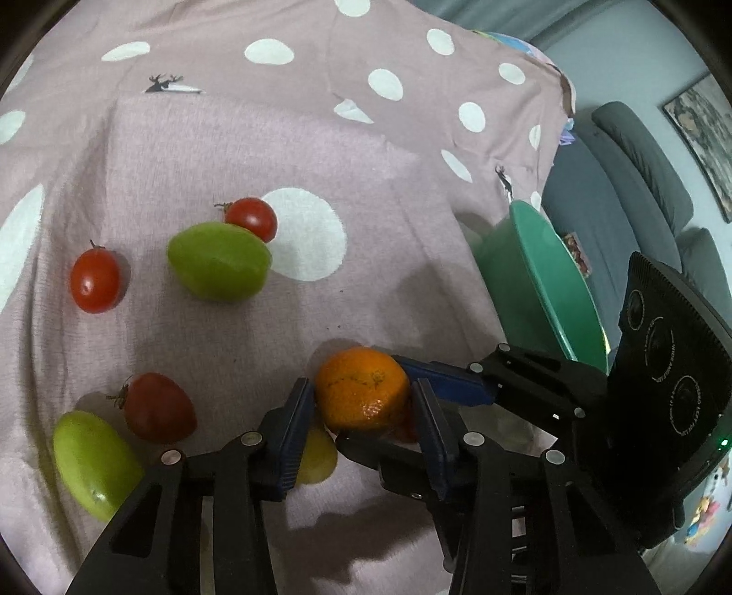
Query: When you look at this photo, can you tell me which of the two, pixel (x=473, y=274) or pixel (x=203, y=357), is positioned farther away from the camera that took it?
(A) pixel (x=473, y=274)
(B) pixel (x=203, y=357)
Result: (A) pixel (x=473, y=274)
Query: distance from camera to pixel (x=321, y=338)?
(A) 5.9 inches
(B) 3.3 inches
(C) 10.7 inches
(D) 19.4 inches
Result: (A) 5.9 inches
Query: Give me the depth of pixel (x=500, y=290).
(A) 14.7 inches
(B) 7.8 inches
(C) 4.1 inches
(D) 27.7 inches
Result: (B) 7.8 inches
Query: Can you tell if pixel (x=357, y=208) is closer to the camera than pixel (x=359, y=490)?
(A) No
(B) Yes
Result: (A) No
Query: What distance is pixel (x=249, y=416) from the camera at?
(A) 4.5 inches
(B) 0.9 inches
(C) 2.1 inches
Result: (A) 4.5 inches
Query: Pixel (x=500, y=290) and pixel (x=321, y=338): distance?
(A) 1.6 inches
(B) 3.0 inches
(C) 5.5 inches
Result: (C) 5.5 inches
